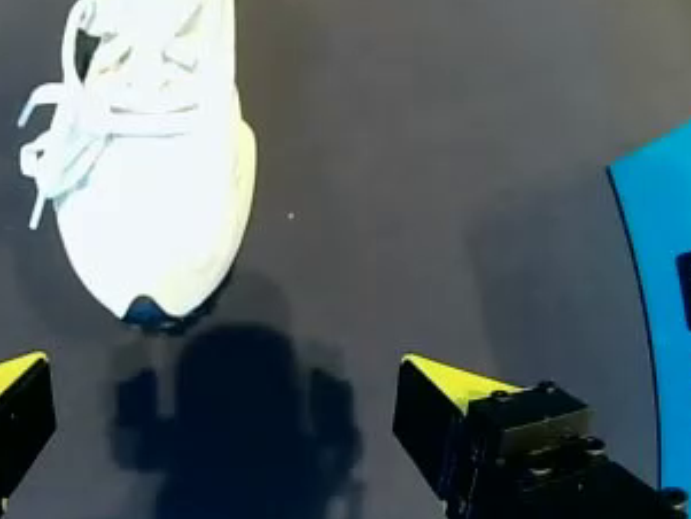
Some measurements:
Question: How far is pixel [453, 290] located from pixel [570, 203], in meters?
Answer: approx. 0.113 m

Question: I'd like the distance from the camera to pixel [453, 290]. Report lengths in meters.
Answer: approx. 0.289 m

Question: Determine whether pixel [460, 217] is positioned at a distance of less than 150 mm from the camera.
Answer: no

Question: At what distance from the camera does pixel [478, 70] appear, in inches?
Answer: approx. 12.3 in

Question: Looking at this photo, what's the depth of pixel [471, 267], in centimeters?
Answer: approx. 29.3 cm

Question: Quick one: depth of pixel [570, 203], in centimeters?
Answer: approx. 31.7 cm

